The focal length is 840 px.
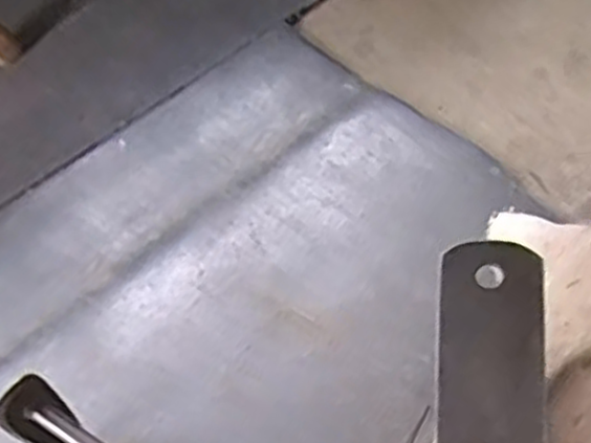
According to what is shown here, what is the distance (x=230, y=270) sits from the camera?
994 millimetres

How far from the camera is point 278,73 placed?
113.8 cm

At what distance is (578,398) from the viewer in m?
0.400

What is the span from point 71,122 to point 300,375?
46.9 cm

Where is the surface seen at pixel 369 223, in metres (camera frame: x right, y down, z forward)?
(0.092, 0.004, 0.993)

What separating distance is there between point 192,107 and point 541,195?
0.459 meters

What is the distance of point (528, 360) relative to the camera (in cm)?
24.8

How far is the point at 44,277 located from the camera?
1048 mm

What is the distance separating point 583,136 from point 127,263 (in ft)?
1.841

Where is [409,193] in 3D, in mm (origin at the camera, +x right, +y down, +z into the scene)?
(139, -32, 995)

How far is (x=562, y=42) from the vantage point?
3.469 feet

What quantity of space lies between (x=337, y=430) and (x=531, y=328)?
64.3 cm

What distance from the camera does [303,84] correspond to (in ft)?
3.683

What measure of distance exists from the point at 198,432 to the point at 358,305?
0.216 meters

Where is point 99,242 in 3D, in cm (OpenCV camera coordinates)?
(-21.7, 3.0, 105.8)

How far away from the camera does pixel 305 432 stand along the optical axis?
2.868 ft

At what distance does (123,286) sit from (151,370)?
11.8 centimetres

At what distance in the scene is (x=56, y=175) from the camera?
1110 mm
